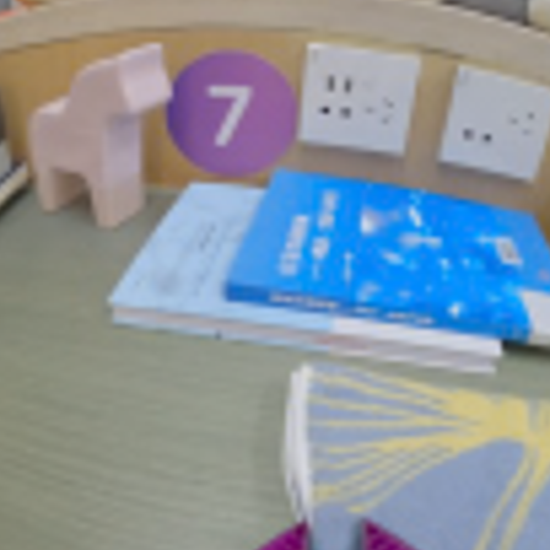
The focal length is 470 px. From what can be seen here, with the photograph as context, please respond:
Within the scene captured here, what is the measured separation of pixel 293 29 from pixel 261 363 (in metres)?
0.261

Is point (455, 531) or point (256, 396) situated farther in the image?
point (256, 396)

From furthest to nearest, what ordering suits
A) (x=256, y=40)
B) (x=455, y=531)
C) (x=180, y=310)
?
(x=256, y=40), (x=180, y=310), (x=455, y=531)

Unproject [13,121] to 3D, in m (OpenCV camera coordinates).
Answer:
(-0.280, -0.172, 0.425)

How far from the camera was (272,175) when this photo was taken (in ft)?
1.380

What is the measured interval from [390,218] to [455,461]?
20.3cm

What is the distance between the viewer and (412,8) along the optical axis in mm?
315

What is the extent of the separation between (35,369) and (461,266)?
28.8cm

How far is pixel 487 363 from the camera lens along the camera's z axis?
26.4cm

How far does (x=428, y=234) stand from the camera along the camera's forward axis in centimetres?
34.2

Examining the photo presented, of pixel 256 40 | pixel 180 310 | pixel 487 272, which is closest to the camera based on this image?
pixel 180 310

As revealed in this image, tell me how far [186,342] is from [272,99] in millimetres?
218

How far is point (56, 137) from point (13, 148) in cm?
12.9

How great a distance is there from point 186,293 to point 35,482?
147 millimetres

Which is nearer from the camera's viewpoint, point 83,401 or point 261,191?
point 83,401

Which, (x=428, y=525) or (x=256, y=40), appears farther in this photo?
(x=256, y=40)

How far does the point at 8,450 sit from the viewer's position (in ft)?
0.701

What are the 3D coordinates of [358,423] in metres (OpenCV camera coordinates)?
(0.042, 0.074, 0.228)

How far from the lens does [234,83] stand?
37.7 cm

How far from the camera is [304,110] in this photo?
375mm

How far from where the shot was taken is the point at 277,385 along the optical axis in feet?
0.848

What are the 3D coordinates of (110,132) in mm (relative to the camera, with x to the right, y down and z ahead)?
(-128, -113, 338)

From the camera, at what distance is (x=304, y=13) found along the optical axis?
334mm
